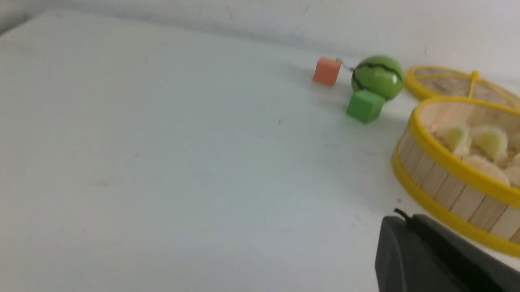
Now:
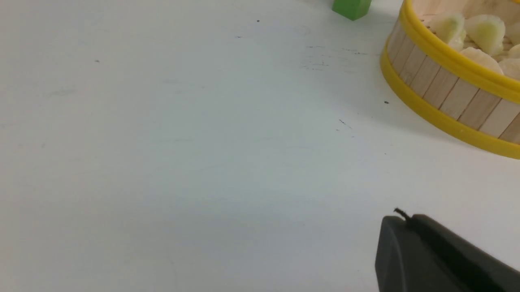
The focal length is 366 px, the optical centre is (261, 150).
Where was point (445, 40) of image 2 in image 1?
[451, 149]
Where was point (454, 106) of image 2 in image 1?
[463, 209]
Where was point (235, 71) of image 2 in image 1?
[260, 166]
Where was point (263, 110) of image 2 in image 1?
[285, 204]
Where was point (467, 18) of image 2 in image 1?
[471, 127]
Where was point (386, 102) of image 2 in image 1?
[398, 199]
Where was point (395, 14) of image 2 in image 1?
[404, 120]
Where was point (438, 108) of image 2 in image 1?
[449, 210]
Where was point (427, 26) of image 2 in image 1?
[435, 132]
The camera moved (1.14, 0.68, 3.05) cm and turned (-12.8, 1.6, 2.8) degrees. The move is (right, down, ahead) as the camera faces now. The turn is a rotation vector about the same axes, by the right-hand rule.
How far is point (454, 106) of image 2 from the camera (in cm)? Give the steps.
Match in image 1: (463, 209)
Lens distortion: small
Without the rotation = (463, 209) rotated by (12.8, -1.6, -2.8) degrees = (449, 117)
Parallax in y = 117 − 106 = 11 px
Pixels from centre = 117 − 150 = -33 px
Depth = (focal length × move down − pixels from centre × move ahead) / parallax = (366 × 0.68 − (-33) × 3.05) / 11 = (248.88 − (-100.65)) / 11 = 349.53 / 11 = 31.8 cm
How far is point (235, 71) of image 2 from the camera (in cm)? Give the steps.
Match in image 1: (260, 166)
Lens distortion: small
Without the rotation = (260, 166) rotated by (12.8, -1.6, -2.8) degrees = (248, 84)
Parallax in x = 248 − 235 = 13 px
Pixels from centre = 248 − 261 = -13 px
Depth = (focal length × move right − pixels from centre × move ahead) / parallax = (366 × 1.14 − (-13) × 3.05) / 13 = (417.24 − (-39.65)) / 13 = 456.89 / 13 = 35.1 cm
